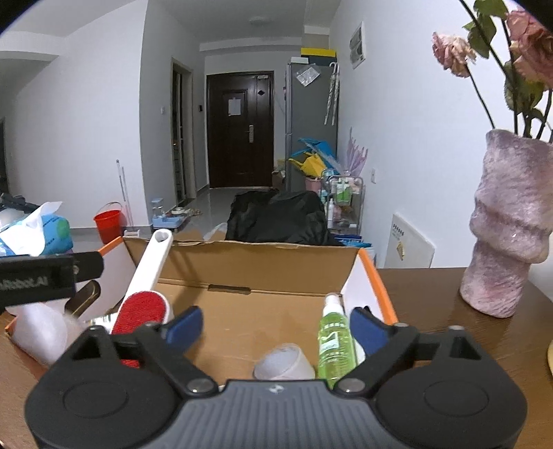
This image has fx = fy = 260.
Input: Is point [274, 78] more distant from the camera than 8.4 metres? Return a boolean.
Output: False
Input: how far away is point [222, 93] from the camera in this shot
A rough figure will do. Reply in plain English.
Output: About 3.8 metres.
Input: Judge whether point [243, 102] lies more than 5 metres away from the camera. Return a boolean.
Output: False
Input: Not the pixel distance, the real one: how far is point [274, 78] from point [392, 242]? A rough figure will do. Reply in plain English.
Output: About 3.8 metres, straight-line.
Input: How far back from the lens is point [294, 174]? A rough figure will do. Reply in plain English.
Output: I'd estimate 2.7 metres.
